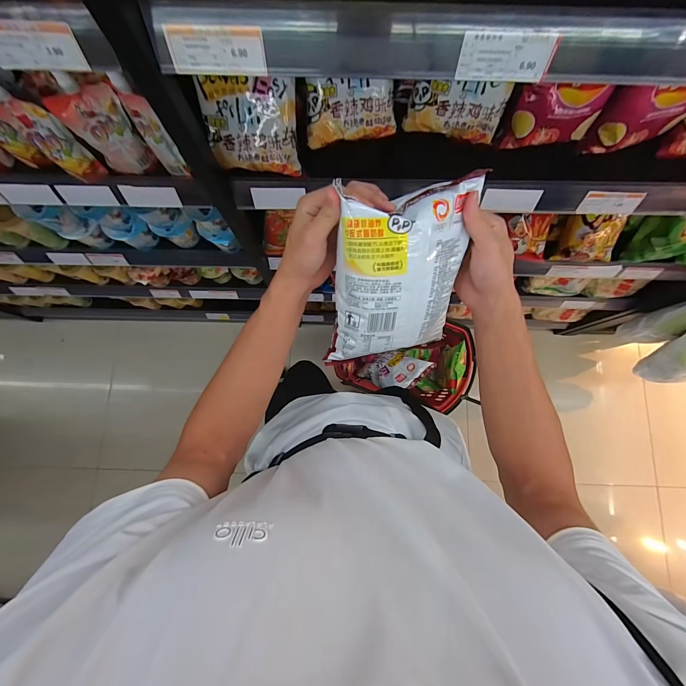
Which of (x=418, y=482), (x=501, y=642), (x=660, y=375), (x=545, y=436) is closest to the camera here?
(x=501, y=642)

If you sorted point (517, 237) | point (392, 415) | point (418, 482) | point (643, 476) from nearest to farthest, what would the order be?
point (418, 482), point (392, 415), point (517, 237), point (643, 476)

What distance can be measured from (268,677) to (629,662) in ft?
0.605

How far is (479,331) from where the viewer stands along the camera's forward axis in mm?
400

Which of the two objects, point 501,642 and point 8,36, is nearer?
point 501,642

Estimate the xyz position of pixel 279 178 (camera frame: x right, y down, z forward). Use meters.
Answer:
(-0.111, -0.287, 0.566)

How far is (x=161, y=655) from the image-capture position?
152mm

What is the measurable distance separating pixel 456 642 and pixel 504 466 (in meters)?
0.283

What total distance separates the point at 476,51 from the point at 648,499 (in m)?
1.760

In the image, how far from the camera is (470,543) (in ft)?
0.749

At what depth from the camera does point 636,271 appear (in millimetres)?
818

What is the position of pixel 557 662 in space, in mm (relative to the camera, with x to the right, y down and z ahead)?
(106, 157, 160)

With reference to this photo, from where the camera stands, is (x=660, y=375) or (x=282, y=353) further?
(x=660, y=375)

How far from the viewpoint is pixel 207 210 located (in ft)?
2.188

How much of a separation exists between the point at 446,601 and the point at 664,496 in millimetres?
1735

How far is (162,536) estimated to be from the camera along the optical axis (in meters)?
0.219

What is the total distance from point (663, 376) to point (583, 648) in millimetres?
1221

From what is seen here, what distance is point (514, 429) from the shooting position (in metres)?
0.385

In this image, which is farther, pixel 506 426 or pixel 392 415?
pixel 392 415

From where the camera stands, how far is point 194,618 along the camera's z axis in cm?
16.5

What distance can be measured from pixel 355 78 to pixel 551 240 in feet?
2.072

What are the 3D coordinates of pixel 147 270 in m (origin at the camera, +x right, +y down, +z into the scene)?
(-0.586, -0.219, 0.977)

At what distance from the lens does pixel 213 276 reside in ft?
3.333
